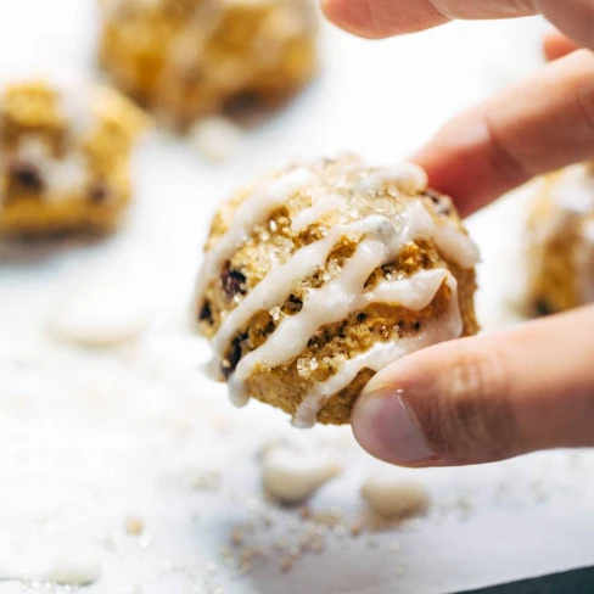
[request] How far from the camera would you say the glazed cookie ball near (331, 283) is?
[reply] Looks like 19.5 centimeters.
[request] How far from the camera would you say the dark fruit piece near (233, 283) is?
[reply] Looks like 20.6 centimeters.
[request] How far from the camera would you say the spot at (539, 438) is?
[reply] Looks like 17.8 centimeters.
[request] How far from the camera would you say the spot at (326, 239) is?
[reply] Looks like 19.6 centimeters.
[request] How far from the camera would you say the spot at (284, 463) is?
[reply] Looks like 23.7 centimeters.
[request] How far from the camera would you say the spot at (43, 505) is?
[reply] Looks like 22.8 centimeters.
